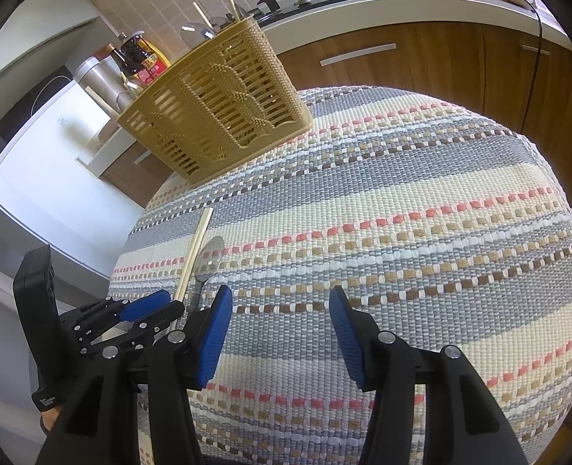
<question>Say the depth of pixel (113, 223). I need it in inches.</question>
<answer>20.5 inches</answer>
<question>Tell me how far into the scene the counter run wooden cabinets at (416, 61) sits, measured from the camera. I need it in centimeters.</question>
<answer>29.5 centimeters</answer>
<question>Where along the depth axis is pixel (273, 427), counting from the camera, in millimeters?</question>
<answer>121 millimeters</answer>
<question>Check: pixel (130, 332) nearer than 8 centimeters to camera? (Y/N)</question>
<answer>N</answer>
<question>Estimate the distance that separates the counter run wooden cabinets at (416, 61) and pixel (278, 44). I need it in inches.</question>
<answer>10.0 inches</answer>
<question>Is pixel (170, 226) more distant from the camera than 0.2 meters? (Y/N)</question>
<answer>Y</answer>
